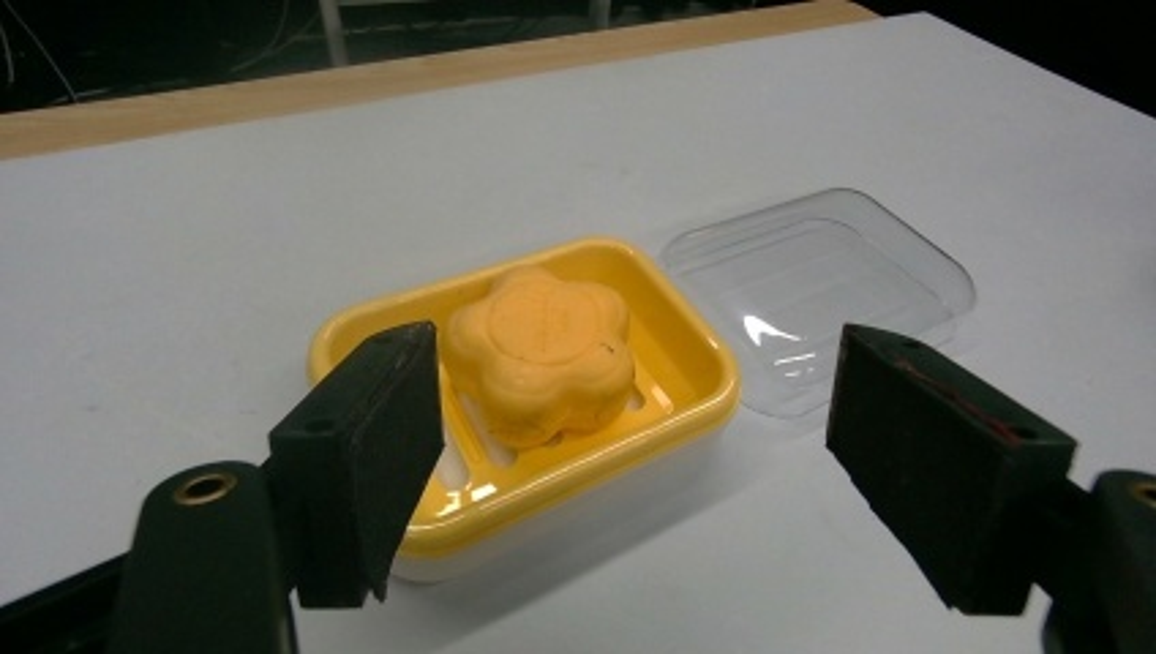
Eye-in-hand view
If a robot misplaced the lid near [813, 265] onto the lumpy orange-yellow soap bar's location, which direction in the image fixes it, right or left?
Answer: right
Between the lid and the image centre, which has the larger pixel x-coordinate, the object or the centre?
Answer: the object
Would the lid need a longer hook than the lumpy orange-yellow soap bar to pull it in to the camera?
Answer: yes
